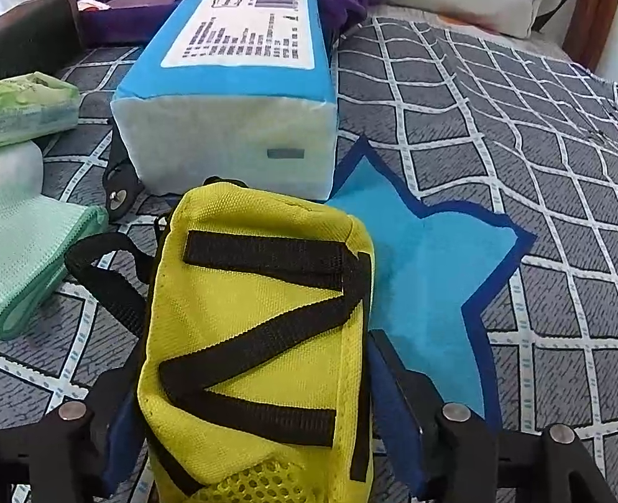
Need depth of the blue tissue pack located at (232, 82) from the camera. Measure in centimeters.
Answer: 13.1 centimeters
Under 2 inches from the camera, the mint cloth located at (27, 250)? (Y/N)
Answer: N
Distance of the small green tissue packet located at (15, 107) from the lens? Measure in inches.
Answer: 5.7 inches
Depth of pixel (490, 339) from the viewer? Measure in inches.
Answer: 5.2 inches
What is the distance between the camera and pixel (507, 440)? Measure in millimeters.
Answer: 72 millimeters
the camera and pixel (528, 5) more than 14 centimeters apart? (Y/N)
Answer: Y
